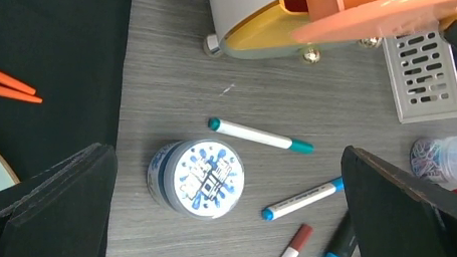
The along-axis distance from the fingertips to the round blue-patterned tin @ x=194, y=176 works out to 7.2 cm.
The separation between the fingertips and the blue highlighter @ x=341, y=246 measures 33.2 cm.
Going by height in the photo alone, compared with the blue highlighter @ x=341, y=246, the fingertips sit higher.
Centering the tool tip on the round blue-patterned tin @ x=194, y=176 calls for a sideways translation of 2.9 cm to the left.
